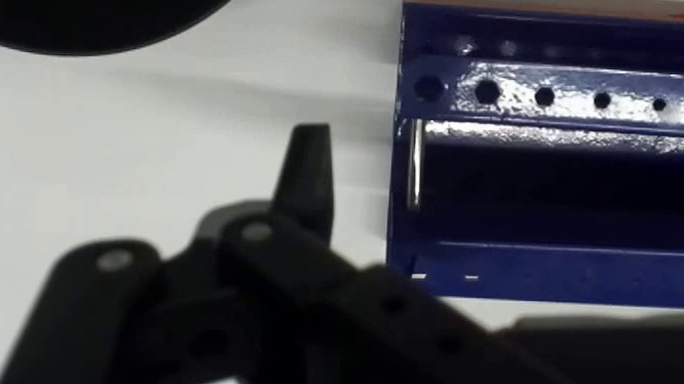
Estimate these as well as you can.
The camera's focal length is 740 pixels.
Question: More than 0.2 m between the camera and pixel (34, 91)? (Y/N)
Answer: Y

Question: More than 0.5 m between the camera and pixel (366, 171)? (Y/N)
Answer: N

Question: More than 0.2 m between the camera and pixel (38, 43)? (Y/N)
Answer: Y

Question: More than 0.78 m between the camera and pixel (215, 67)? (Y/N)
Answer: N

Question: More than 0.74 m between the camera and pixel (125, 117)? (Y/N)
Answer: N

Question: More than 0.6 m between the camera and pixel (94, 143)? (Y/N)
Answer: N

